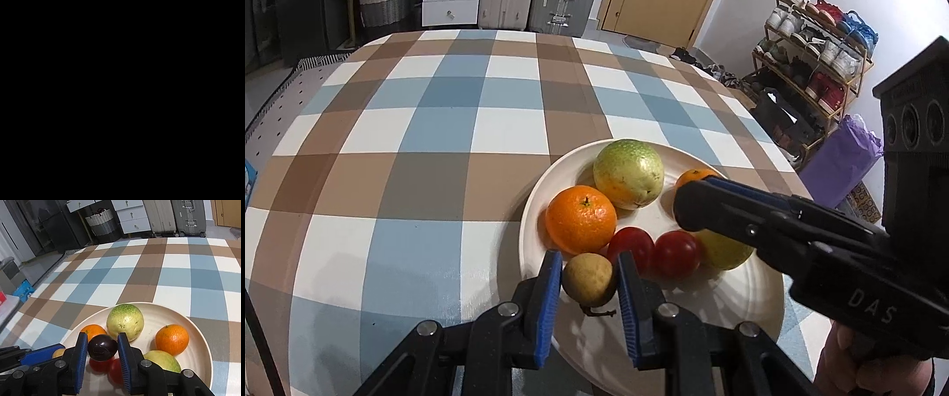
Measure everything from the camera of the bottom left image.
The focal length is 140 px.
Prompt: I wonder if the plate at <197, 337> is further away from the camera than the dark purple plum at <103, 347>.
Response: Yes

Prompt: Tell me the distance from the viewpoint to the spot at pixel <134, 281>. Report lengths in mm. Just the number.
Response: 294

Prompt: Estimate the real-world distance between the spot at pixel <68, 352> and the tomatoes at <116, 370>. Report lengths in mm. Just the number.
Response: 69

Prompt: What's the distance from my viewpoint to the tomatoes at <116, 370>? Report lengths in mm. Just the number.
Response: 138

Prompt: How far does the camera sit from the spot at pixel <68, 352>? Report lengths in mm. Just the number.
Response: 92

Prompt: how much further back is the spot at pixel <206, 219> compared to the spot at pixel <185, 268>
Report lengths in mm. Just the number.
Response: 1226

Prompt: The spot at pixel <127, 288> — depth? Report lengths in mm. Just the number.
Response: 285

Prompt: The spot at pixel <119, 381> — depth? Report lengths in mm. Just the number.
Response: 135

